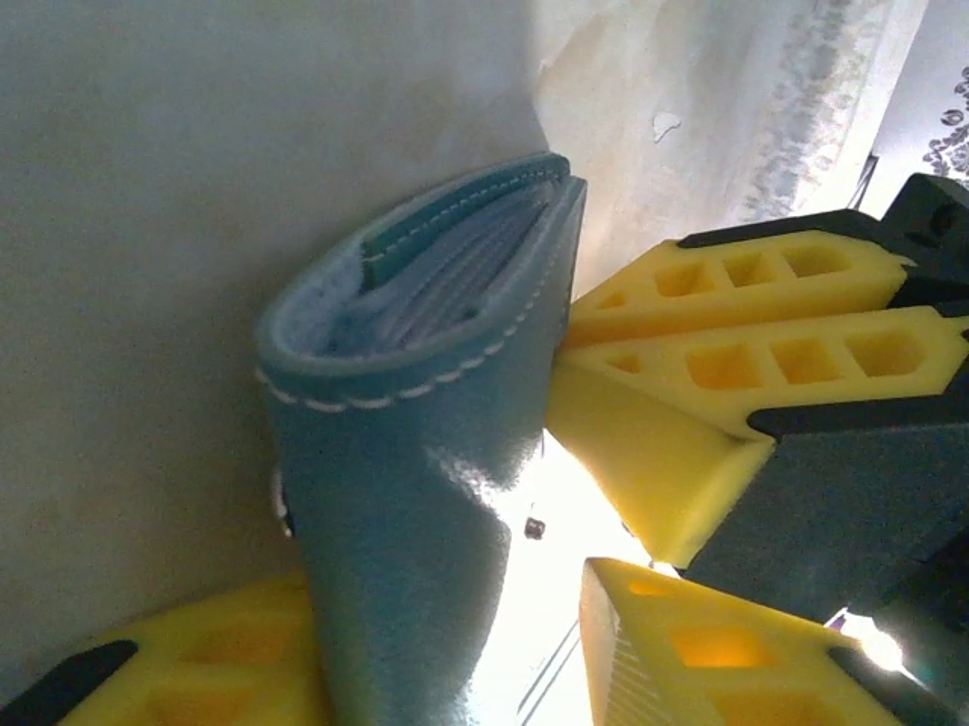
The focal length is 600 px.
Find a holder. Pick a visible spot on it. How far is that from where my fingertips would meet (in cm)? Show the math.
Where the fingertips would meet: at (479, 585), depth ≈ 9.4 cm
Holder: at (411, 456), depth ≈ 4.9 cm
Ahead = object depth - fingertip depth = 4.9 - 9.4 = -4.5 cm
Right of the fingertips ≈ -0.6 cm
Down from the fingertips ≈ -2.7 cm
Straight-line distance = sqrt(ahead^2 + right^2 + down^2) = sqrt((-4.5)^2 + (-0.6)^2 + (-2.7)^2) = 5.3 cm
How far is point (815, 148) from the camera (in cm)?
29.4
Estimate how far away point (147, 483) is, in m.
0.065
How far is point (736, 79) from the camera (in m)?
0.165
